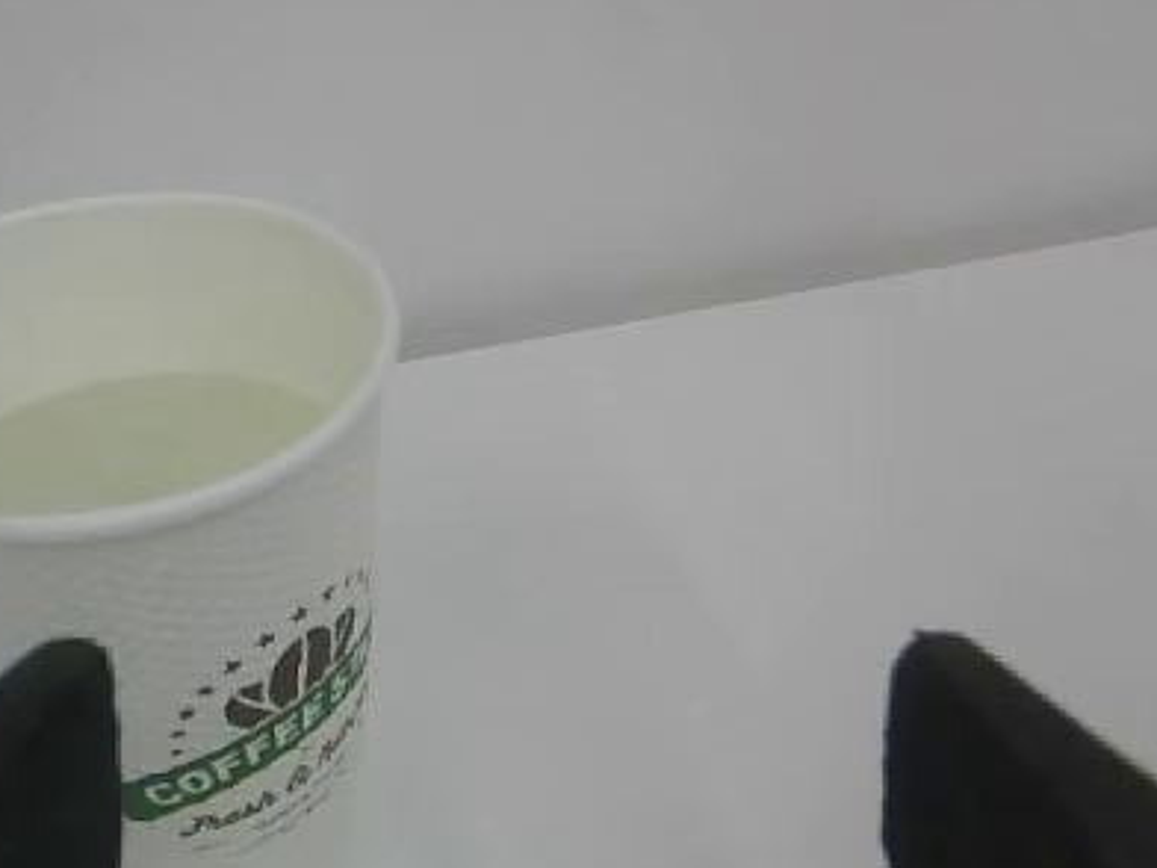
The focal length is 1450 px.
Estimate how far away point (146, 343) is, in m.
0.256
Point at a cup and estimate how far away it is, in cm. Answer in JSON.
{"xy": [137, 591], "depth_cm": 18.9}
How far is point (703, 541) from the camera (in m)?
0.346
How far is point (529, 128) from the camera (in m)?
0.401
